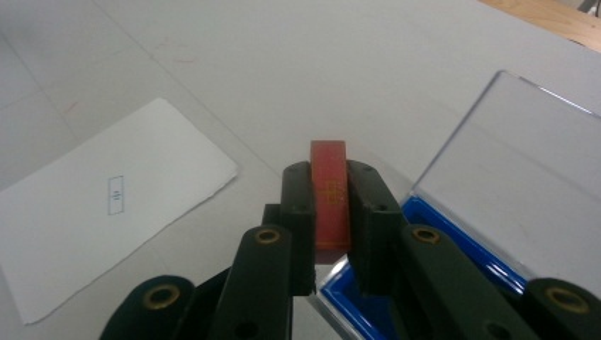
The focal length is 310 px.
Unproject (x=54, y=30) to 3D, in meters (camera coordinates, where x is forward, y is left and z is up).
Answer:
(0.314, 0.252, 0.143)

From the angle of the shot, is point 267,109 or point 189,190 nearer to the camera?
point 189,190

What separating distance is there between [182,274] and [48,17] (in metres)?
0.33

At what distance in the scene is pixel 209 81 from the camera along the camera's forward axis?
10.63 inches

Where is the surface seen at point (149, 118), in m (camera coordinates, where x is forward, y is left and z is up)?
(0.247, 0.121, 0.041)

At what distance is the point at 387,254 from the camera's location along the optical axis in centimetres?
7.5

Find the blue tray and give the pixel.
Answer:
(462,238)

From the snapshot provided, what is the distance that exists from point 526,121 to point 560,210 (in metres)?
0.08

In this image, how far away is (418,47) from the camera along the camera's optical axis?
29.1cm

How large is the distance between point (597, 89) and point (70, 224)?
0.42 metres

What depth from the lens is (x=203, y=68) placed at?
0.28 metres

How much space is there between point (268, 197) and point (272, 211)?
4.92 inches

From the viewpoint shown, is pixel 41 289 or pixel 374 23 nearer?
pixel 41 289

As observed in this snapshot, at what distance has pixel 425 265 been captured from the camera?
0.06 m

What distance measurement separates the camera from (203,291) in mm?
63

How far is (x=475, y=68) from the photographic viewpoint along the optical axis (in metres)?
0.28

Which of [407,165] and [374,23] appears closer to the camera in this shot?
[407,165]

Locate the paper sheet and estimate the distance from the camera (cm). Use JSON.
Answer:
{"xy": [107, 206], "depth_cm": 20.7}

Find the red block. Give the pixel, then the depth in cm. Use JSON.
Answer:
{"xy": [329, 203], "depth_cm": 9.2}

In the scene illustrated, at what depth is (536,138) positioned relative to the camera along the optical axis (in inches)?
9.10
